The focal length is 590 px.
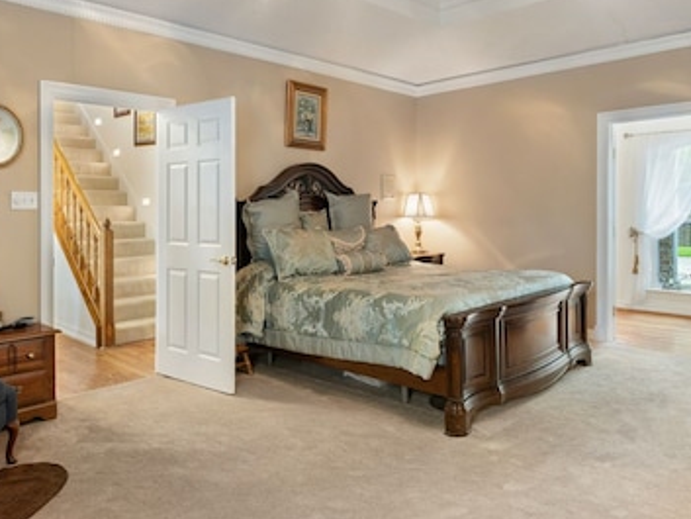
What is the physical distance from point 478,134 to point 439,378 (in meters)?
3.73

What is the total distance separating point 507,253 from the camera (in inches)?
253

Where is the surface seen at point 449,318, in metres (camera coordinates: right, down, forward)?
(0.59, 0.33, 3.51)

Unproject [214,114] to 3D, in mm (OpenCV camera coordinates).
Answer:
(-945, -1044, 4135)

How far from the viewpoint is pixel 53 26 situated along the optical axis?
396 cm

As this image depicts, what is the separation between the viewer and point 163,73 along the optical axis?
4621mm

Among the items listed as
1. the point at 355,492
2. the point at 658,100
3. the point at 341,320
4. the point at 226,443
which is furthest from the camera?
the point at 658,100

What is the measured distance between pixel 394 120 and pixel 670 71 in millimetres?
2757

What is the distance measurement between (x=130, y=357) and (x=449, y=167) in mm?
3979

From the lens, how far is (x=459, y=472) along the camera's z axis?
119 inches

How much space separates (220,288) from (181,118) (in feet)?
4.45

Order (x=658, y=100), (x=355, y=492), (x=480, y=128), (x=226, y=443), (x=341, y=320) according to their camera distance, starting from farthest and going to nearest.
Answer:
1. (x=480, y=128)
2. (x=658, y=100)
3. (x=341, y=320)
4. (x=226, y=443)
5. (x=355, y=492)

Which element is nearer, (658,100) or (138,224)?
(658,100)

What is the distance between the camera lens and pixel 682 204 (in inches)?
297

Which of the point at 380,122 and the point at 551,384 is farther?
the point at 380,122

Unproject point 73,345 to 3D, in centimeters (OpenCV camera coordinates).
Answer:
(-262, 82, 564)

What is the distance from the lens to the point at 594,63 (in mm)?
5684

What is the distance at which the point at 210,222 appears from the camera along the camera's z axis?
422cm

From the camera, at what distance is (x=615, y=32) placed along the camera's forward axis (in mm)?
5208

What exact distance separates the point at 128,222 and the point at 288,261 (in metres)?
3.01

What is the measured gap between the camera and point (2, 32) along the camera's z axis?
371cm

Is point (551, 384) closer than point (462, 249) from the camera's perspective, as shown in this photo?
Yes

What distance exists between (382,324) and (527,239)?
3.05m
